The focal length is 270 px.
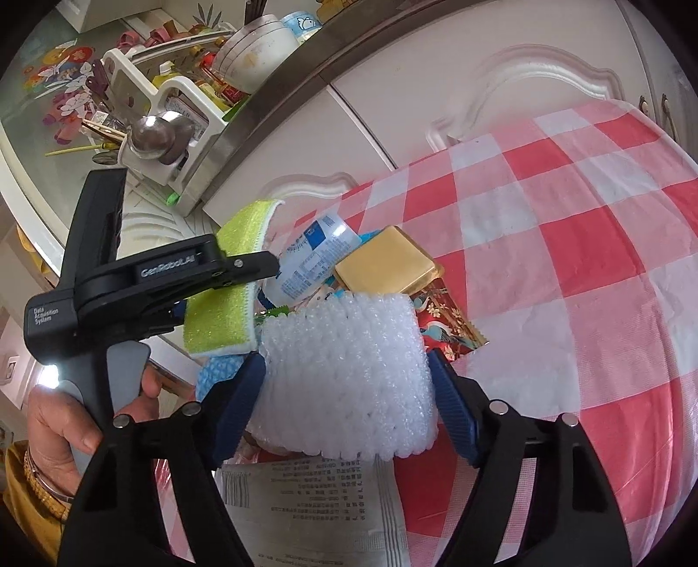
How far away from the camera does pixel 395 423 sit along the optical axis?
0.089m

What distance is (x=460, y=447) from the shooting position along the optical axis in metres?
0.070

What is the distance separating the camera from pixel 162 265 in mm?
103

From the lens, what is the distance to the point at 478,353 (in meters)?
0.119

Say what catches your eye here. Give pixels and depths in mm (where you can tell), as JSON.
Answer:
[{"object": "checked desk", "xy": [567, 244], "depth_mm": 113}, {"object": "gold packet", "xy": [386, 266], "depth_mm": 180}, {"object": "white foam net", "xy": [344, 379]}]

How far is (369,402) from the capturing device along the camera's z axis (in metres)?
0.093

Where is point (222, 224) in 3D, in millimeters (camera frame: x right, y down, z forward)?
(-272, -133, 538)

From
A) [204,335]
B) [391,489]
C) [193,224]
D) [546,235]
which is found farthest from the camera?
[193,224]

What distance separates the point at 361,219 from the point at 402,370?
0.226 m

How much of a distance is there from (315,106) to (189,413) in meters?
0.348

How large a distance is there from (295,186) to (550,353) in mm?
405

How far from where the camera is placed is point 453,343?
0.414ft

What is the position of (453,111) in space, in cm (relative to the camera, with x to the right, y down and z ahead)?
(12.4, -20.0, 24.3)

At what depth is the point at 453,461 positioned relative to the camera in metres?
0.092

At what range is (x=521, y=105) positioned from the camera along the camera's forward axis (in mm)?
200

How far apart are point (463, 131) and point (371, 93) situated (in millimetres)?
118

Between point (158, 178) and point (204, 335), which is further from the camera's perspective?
point (158, 178)

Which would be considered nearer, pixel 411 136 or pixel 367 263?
pixel 367 263
